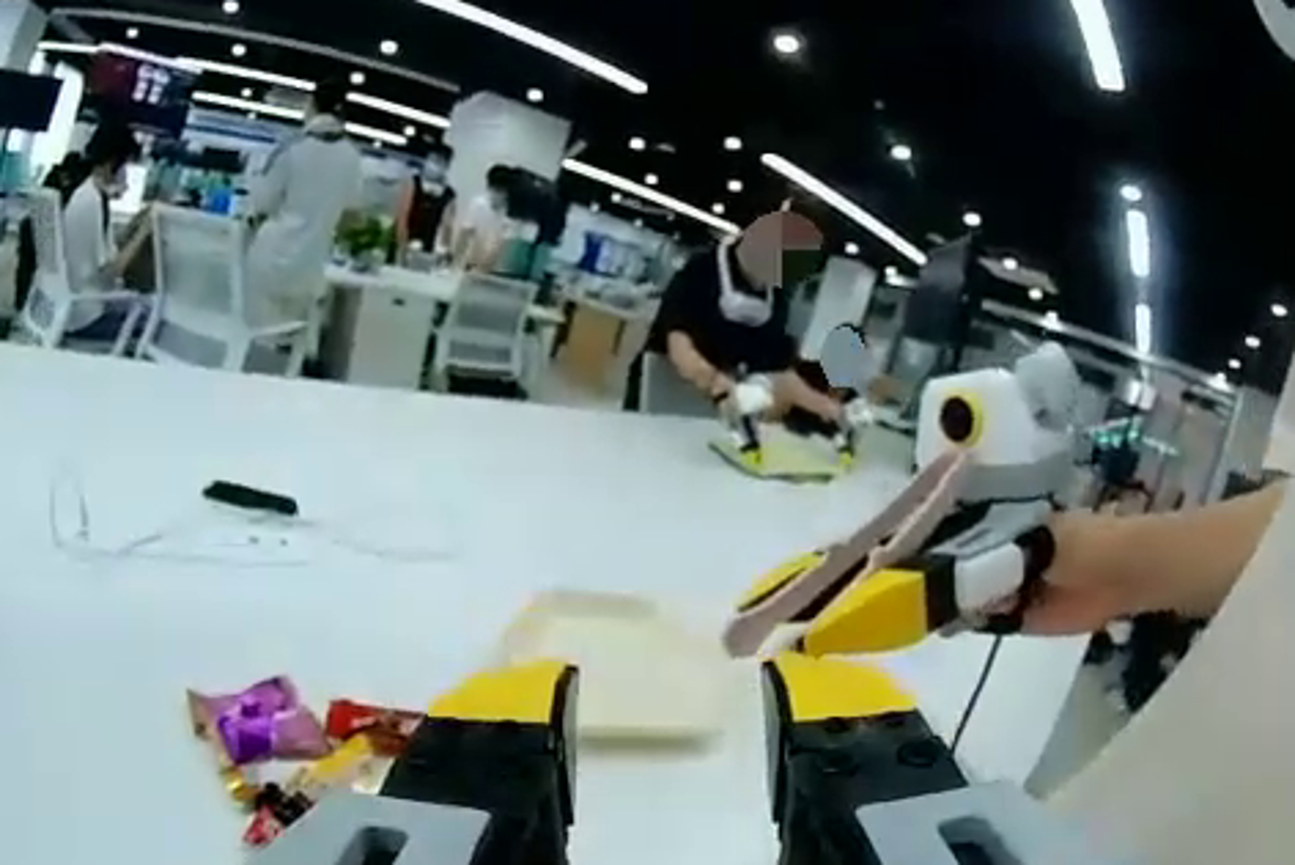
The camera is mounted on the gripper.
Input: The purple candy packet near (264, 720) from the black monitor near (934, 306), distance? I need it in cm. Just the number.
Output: 204.5
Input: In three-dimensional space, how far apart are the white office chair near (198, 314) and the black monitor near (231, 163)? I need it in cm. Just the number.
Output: 473.7
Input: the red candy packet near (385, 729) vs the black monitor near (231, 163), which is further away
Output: black monitor
